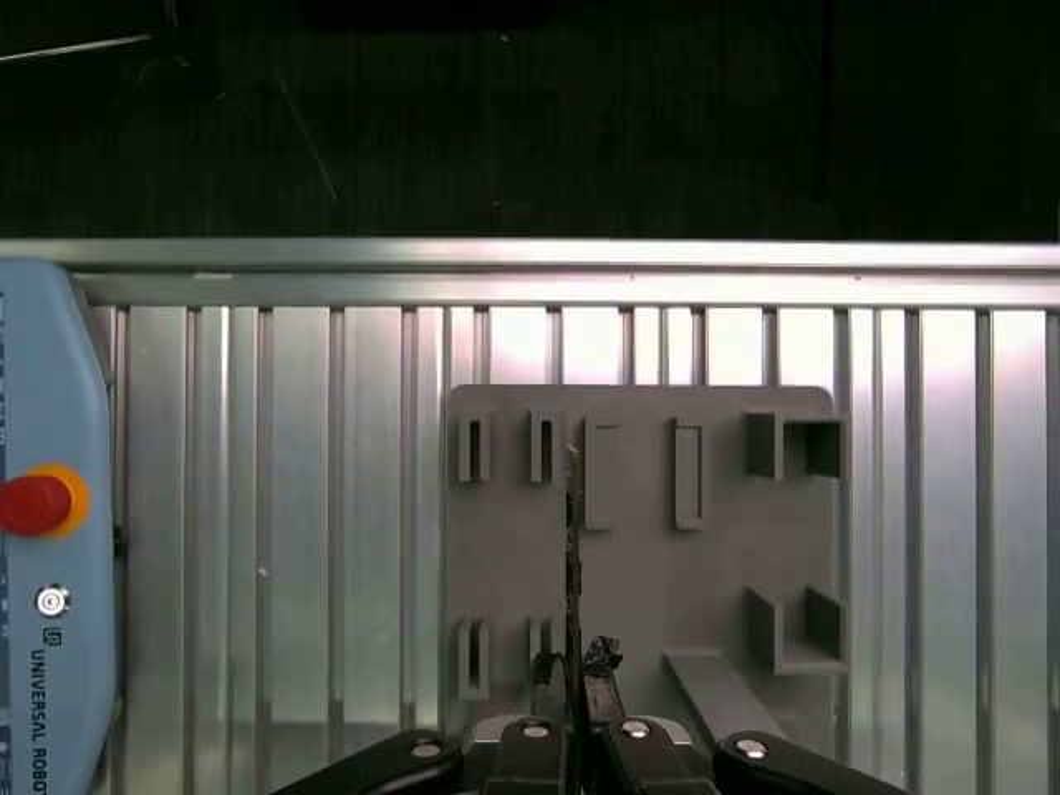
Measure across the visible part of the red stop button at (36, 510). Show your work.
Physical size ≈ 2.8 cm
Opposite edges: (36, 476), (36, 535)
Apparent size = 535 − 476 = 59 px
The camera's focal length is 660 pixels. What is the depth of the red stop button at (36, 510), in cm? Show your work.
Depth = focal length × physical size ÷ apparent size = 660 × 2.8 ÷ 59 = 31.3 cm
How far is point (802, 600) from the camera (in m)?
0.348
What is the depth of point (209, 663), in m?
0.355
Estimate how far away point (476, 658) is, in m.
0.338
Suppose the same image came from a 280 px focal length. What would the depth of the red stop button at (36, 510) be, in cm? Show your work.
Depth = focal length × physical size ÷ apparent size = 280 × 2.8 ÷ 59 = 13.3 cm
